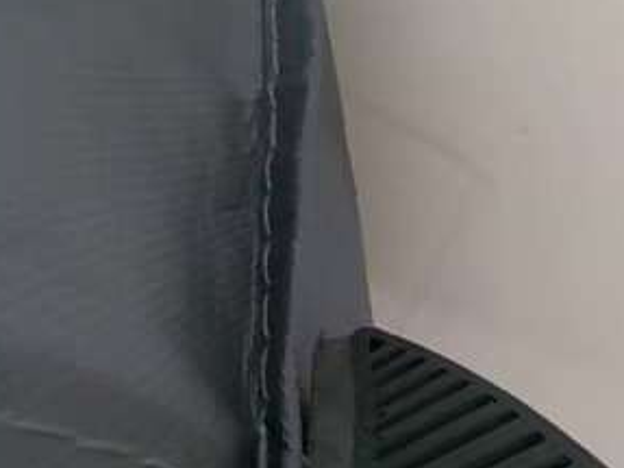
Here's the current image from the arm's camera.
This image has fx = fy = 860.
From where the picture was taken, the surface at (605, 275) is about 156 mm away.
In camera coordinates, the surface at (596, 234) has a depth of 158 mm.
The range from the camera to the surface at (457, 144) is 181 mm.
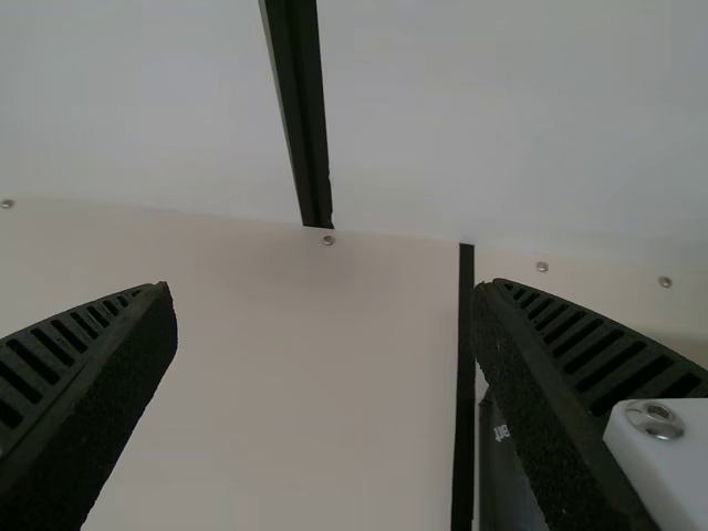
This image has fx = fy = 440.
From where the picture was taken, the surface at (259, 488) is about 387 mm away.
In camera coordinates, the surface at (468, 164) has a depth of 428 mm.
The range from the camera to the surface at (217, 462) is 399 mm.
